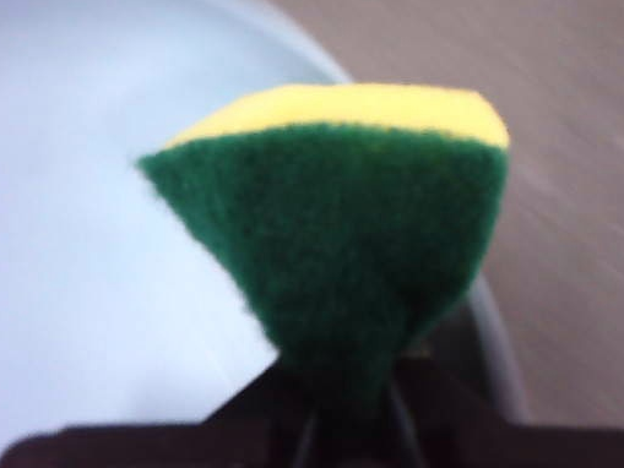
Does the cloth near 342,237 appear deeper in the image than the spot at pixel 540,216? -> Nope
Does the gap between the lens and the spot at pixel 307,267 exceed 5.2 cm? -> Yep
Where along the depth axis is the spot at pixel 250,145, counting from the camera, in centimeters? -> Roughly 8.6 cm
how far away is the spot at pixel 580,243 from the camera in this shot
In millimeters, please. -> Roughly 370 mm
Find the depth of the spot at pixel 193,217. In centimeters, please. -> Roughly 9.1 cm
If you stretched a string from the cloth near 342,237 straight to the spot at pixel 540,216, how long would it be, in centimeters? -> Roughly 33.0 cm
